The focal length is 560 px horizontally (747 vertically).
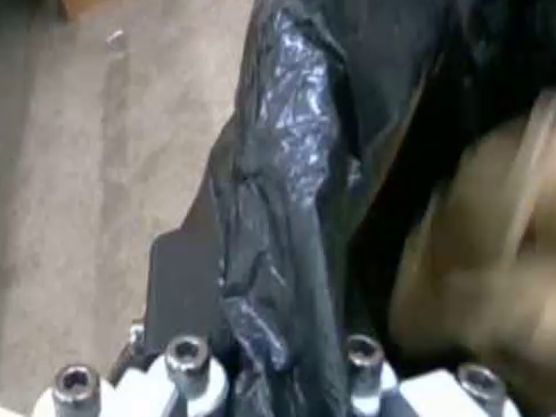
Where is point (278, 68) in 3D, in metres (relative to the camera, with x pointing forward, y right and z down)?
(0.115, -0.001, -0.021)

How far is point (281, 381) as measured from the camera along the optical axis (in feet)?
0.30

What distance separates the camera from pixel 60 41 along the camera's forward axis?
3.598 ft

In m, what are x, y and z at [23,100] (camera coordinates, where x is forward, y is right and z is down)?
(1.006, -0.490, -0.157)

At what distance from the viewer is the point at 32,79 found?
1041 mm

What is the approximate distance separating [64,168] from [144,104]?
0.15m

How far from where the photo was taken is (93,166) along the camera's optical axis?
2.772ft

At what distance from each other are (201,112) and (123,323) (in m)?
0.30

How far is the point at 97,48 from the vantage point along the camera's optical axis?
1.05 meters

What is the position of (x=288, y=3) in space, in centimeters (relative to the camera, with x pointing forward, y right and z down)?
(11.9, 0.2, -3.2)

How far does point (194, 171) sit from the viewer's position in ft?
2.58

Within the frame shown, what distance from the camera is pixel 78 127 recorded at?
0.92 metres

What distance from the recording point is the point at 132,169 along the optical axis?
0.82 meters

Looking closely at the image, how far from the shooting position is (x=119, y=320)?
0.66 metres
